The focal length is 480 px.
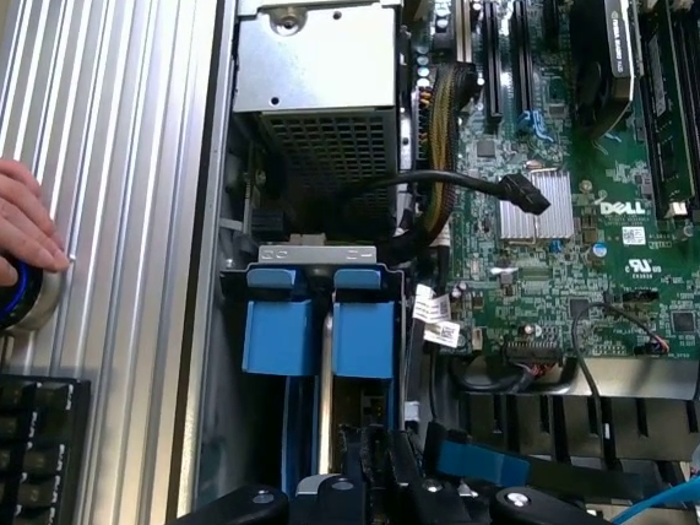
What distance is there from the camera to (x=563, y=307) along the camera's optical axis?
0.301 m

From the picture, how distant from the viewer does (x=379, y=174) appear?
0.240m

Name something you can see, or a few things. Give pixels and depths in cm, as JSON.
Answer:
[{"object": "black keyboard", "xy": [6, 454], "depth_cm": 29.9}, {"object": "disk", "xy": [278, 337], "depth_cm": 17.4}, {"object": "round knob", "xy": [21, 301], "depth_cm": 33.2}]

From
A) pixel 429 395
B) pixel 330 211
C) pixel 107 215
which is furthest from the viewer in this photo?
pixel 107 215

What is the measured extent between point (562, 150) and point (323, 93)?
0.674 feet

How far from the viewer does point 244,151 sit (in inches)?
8.01

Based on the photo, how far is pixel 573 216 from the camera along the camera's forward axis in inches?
11.97

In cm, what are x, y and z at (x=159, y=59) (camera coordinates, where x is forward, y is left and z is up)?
(39.9, 16.0, 17.1)

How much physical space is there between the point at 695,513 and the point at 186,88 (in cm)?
41.5

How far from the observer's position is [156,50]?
401 mm

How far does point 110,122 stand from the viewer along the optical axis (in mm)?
390

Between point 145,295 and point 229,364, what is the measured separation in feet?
0.652

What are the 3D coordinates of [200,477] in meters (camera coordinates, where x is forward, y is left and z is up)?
(0.161, 0.051, -0.073)

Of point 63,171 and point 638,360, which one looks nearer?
point 638,360

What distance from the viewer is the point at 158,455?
327 millimetres

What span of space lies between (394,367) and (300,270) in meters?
0.049

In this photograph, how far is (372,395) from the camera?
0.171 metres

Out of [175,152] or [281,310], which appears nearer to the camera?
[281,310]
